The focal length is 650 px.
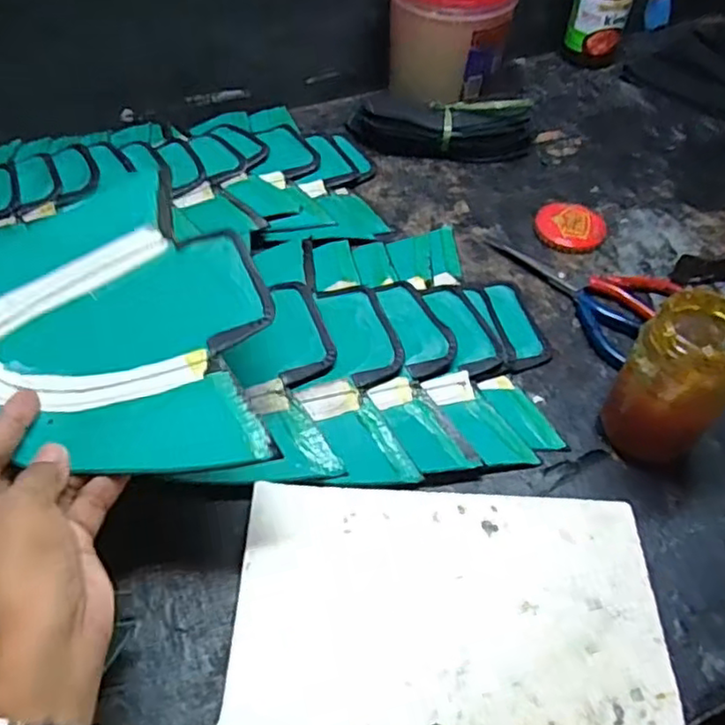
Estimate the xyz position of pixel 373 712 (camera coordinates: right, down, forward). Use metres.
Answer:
(0.005, 0.165, 0.307)

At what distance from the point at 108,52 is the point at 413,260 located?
383mm

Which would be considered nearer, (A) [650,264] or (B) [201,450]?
(B) [201,450]

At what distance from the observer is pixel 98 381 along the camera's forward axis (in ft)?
1.17

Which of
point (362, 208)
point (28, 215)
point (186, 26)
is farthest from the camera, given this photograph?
point (186, 26)

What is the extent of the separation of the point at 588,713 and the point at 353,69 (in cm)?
64.7

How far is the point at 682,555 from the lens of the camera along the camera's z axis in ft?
1.27

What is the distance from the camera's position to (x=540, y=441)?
0.43 metres

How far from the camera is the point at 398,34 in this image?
2.036 feet

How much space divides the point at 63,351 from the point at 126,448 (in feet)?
0.24

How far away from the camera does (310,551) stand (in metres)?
0.36

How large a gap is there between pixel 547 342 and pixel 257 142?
0.32 m

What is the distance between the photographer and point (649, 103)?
0.70 m

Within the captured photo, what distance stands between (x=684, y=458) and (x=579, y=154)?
352 millimetres

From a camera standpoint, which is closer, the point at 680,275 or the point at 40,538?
the point at 40,538

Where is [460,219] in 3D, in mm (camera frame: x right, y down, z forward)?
(87, -127, 576)

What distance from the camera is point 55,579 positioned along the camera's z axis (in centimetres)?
26.4

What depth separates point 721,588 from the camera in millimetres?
373

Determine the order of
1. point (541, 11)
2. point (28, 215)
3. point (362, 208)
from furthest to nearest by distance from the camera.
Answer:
point (541, 11) → point (362, 208) → point (28, 215)

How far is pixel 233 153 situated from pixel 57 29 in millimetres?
222

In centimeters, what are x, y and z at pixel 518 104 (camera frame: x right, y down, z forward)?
(14.4, -23.8, 60.2)

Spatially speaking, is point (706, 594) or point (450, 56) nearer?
point (706, 594)

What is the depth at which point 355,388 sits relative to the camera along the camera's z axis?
42.4 centimetres
